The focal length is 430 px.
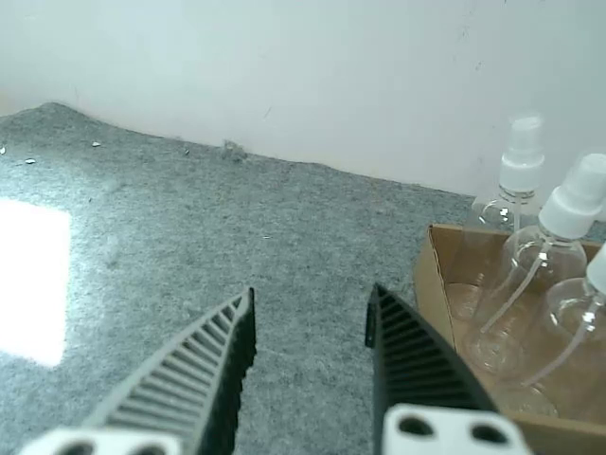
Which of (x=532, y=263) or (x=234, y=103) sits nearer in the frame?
(x=532, y=263)

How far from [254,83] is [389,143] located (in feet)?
0.524

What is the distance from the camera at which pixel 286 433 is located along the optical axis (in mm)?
235

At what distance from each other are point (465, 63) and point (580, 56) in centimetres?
9.6

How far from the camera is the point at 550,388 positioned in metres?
0.268

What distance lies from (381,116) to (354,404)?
29.9 cm

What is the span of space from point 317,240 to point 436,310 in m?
0.134

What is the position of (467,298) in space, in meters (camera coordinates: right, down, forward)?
(0.128, 0.053, 0.331)

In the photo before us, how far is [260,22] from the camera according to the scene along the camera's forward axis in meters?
0.424

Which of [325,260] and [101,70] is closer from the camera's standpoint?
[325,260]

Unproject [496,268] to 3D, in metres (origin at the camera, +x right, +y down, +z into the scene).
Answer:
(0.117, 0.024, 0.257)

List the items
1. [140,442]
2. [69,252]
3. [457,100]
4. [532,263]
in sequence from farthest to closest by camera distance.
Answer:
[457,100] > [69,252] > [532,263] > [140,442]

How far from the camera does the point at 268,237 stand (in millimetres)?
376

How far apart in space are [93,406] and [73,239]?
0.163 m

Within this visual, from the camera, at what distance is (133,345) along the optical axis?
273 millimetres

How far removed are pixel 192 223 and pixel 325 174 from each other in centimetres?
16.4

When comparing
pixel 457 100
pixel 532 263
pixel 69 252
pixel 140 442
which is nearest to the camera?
pixel 140 442

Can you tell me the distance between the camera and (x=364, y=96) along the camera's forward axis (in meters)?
0.439

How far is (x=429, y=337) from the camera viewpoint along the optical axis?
103mm

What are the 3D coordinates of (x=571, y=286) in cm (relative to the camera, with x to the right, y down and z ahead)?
(12.9, 2.8, 20.5)

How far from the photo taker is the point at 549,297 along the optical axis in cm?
21.4

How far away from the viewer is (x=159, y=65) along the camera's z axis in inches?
18.78
